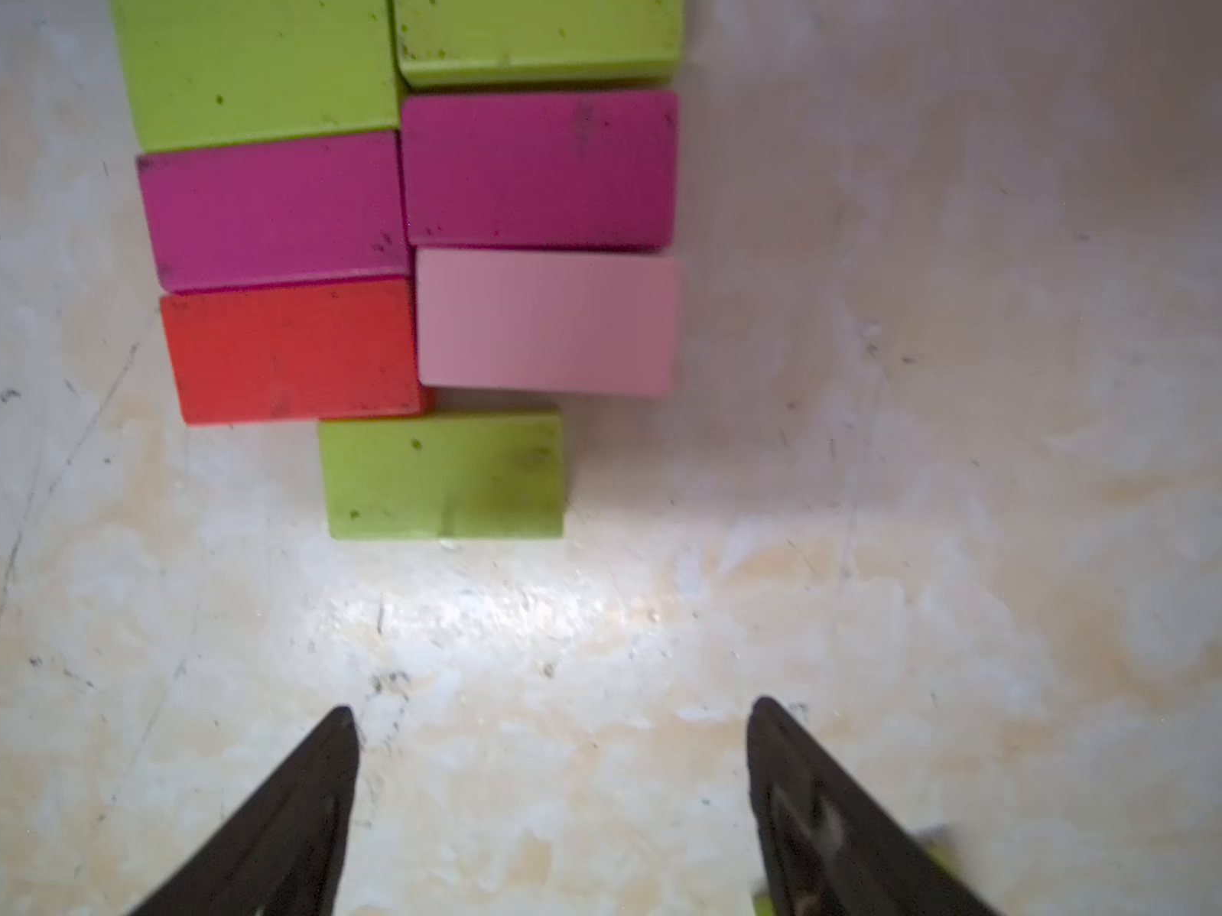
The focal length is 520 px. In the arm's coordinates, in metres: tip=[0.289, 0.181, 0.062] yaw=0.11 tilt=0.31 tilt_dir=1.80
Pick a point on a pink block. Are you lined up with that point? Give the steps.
Pink block: at (548, 321)
Where the gripper would land: (551, 603)
Error right in the image ≈ -0.001 m
Error up in the image ≈ 0.075 m
Image right, in the arm's axes = (cos(yaw), sin(yaw)) = (cos(0.11), sin(0.11)) = (0.994, 0.110)
Image up, in the arm's axes = (-sin(yaw), cos(yaw)) = (-0.110, 0.994)
Move = error right × image right + error up × image up = -0.001 × (0.994, 0.110) + 0.075 × (-0.110, 0.994) = (-0.009, 0.074) m
Target = tip + move = (0.289, 0.181) + (-0.009, 0.074) = (0.280, 0.255) m
Length of the move = √((-0.009)² + 0.074²) = 0.075 m
Lined up (within 0.02 m)? 0.075 ≥ 0.02, so no
